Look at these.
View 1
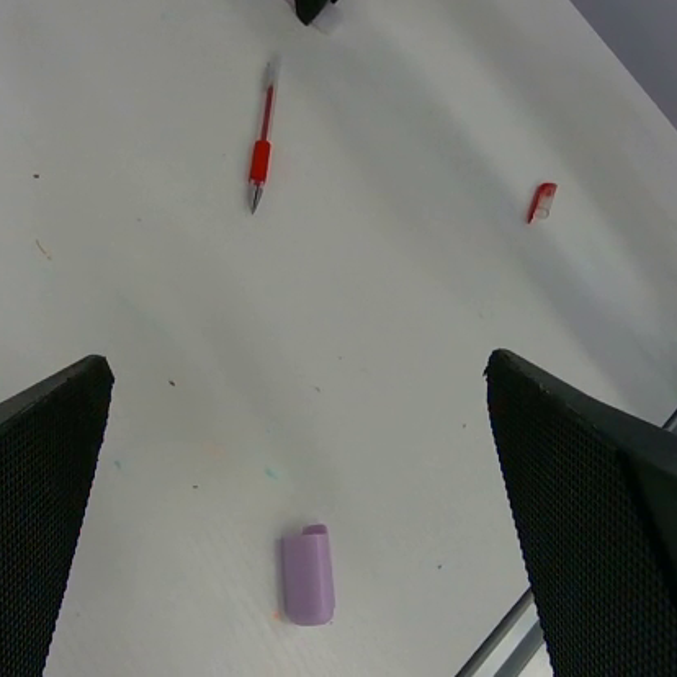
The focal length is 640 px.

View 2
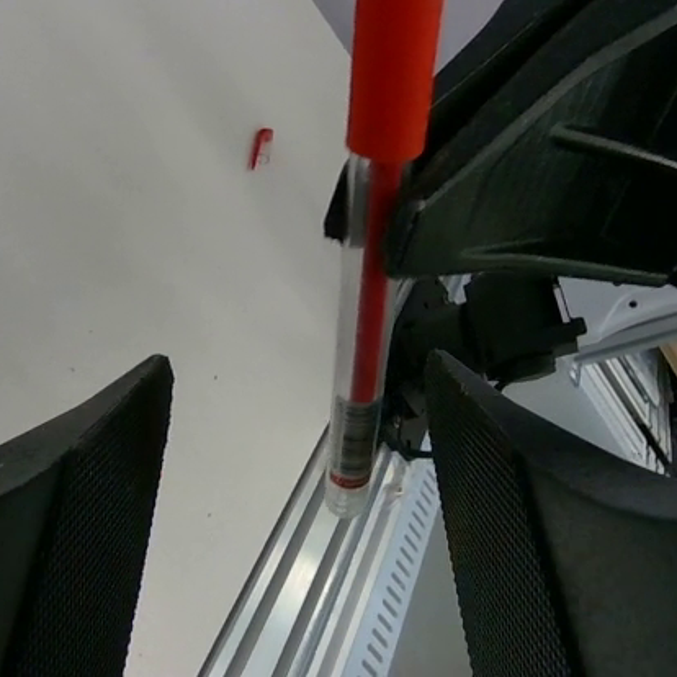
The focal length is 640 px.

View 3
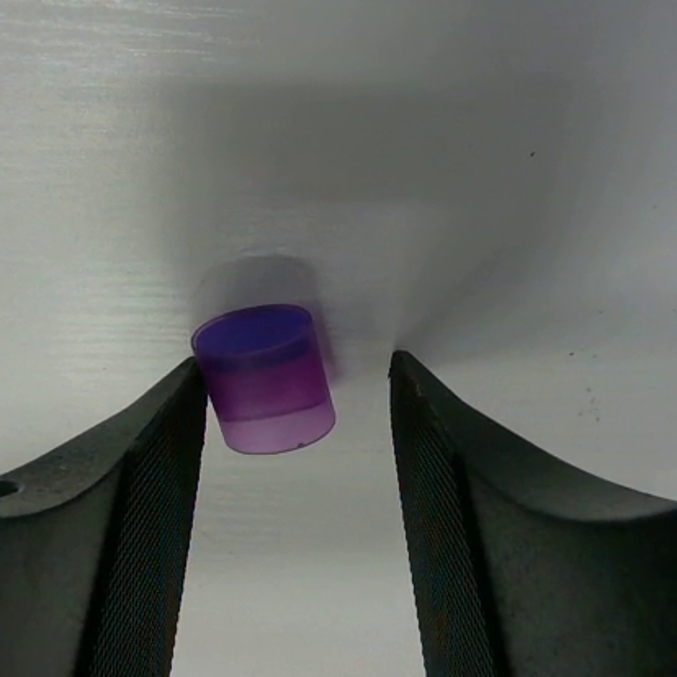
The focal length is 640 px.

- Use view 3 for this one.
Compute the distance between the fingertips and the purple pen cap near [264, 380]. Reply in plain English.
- I'd put it at 1.6 centimetres.
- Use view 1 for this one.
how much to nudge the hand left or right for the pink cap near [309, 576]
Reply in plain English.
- About 0.6 centimetres right.
